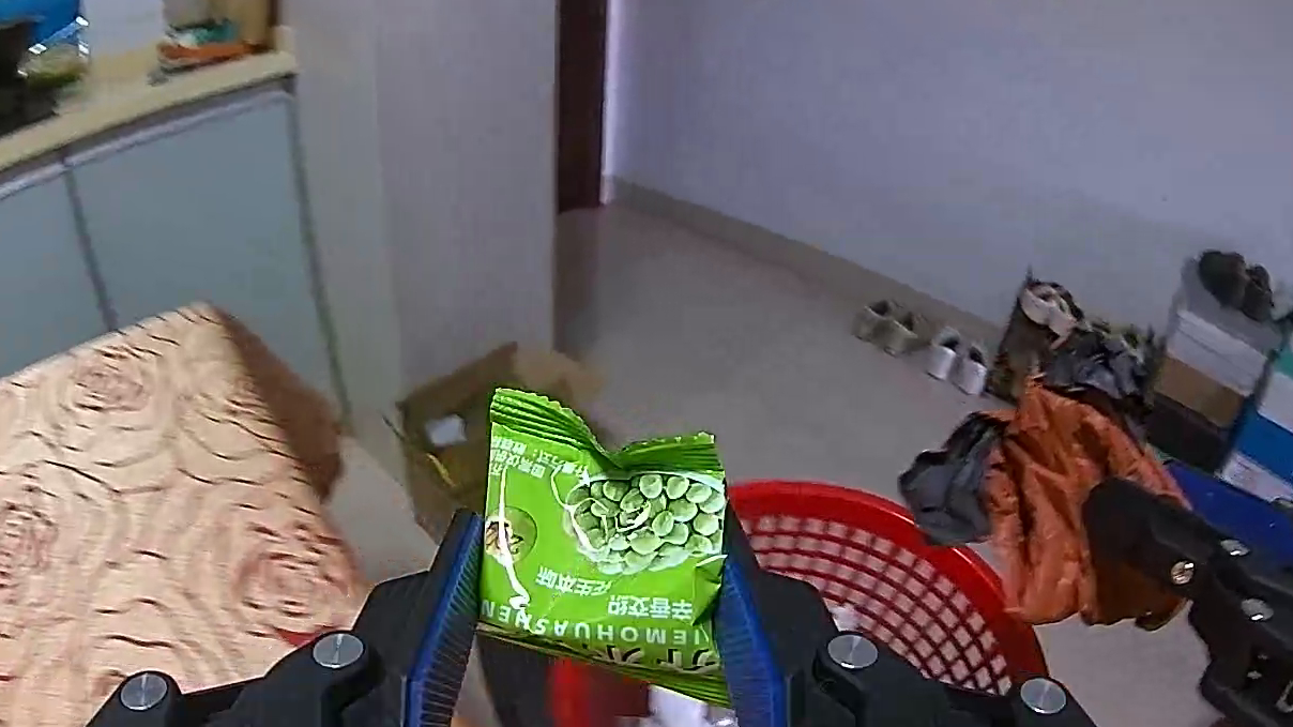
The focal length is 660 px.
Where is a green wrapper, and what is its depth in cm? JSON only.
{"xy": [603, 551], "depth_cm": 11.1}
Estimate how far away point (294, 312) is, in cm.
109.5
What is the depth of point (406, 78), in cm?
78.0
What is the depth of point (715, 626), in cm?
10.3
